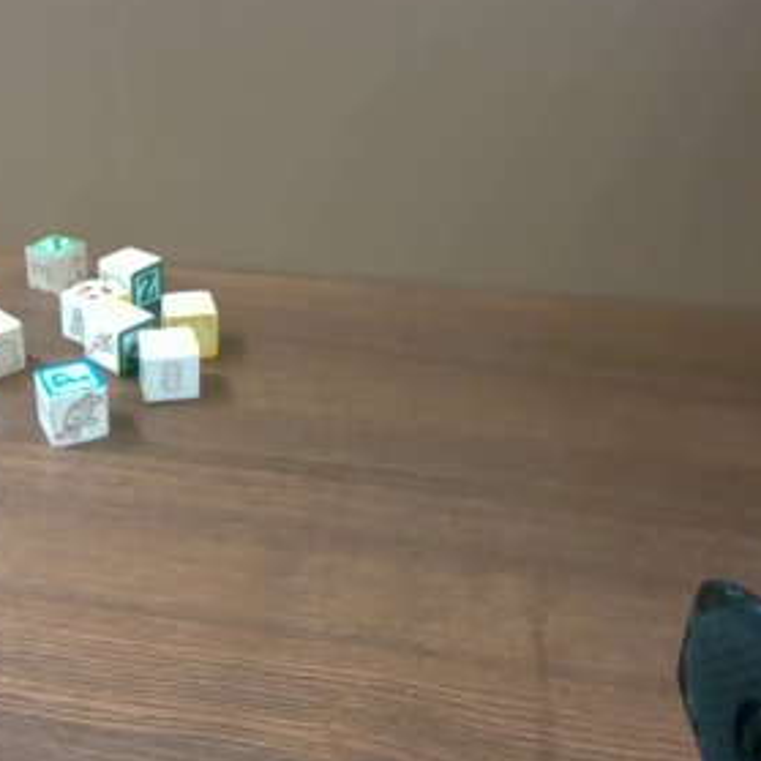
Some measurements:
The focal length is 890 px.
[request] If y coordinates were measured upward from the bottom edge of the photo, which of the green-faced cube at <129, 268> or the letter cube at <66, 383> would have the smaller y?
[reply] the letter cube
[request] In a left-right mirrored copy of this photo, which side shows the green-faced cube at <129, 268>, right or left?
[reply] right
